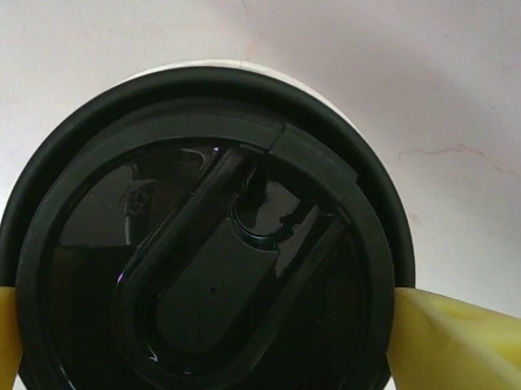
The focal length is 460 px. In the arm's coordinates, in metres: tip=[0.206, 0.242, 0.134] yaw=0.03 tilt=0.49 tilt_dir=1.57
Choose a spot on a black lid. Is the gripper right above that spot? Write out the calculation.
Black lid: pixel (204, 250)
Spot straight below the gripper: (204, 312)
Offset right in the image ≈ -0.001 m
Offset up in the image ≈ 0.015 m
Image right, in the arm's axes = (cos(yaw), sin(yaw)) = (cos(0.03), sin(0.03)) = (1.000, 0.030)
Image up, in the arm's axes = (-sin(yaw), cos(yaw)) = (-0.030, 1.000)
Move = offset right * image right + offset up * image up = -0.001 * (1.000, 0.030) + 0.015 * (-0.030, 1.000) = (-0.001, 0.015) m
Goal = tip + move = (0.206, 0.242) + (-0.001, 0.015) = (0.205, 0.257) m
Length of the move = sqrt((-0.001)^2 + 0.015^2) = 0.015 m
Lined up (within 0.02 m)? 0.015 < 0.02, so yes
